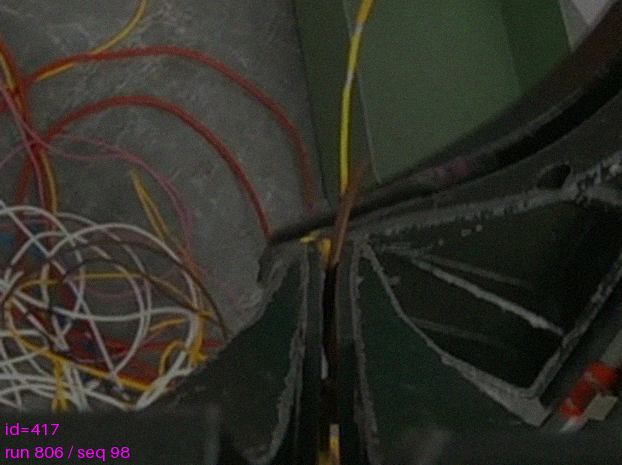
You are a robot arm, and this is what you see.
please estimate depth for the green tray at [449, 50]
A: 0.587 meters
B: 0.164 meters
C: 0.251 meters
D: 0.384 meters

A: 0.587 meters

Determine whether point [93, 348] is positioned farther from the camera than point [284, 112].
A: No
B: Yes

A: No

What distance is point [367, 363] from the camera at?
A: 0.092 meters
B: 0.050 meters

A: 0.092 meters

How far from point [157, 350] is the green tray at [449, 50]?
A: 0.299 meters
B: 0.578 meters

A: 0.299 meters

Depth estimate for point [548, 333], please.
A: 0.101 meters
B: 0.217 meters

B: 0.217 meters

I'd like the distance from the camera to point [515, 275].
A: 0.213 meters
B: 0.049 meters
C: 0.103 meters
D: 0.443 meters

A: 0.213 meters

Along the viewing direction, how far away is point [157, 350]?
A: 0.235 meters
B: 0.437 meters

B: 0.437 meters

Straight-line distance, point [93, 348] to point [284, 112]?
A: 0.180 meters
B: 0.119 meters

A: 0.180 meters

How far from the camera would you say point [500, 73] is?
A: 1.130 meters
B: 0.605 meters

B: 0.605 meters

